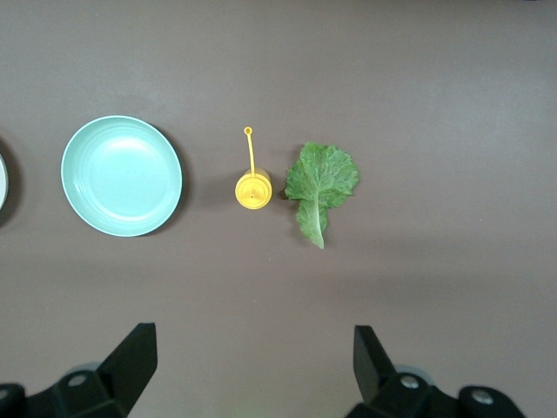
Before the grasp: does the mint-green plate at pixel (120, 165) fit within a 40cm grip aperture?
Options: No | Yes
Yes
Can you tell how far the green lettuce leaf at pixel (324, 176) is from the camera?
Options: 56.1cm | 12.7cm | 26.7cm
56.1cm
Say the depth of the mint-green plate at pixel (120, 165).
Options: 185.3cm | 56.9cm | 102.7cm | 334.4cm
56.9cm
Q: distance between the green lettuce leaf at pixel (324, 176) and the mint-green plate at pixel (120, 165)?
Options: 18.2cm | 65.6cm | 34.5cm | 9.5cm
34.5cm
